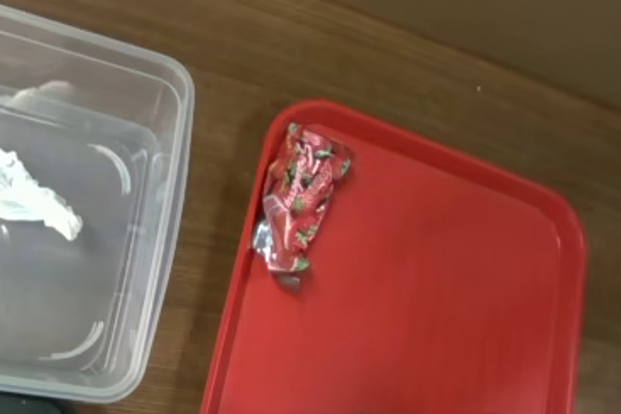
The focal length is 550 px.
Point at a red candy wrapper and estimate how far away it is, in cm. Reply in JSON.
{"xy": [312, 164], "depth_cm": 40.4}
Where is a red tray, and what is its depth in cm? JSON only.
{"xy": [420, 340], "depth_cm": 42.7}
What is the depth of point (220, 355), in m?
0.376
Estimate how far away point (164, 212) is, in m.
0.282
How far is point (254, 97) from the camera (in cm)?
42.1
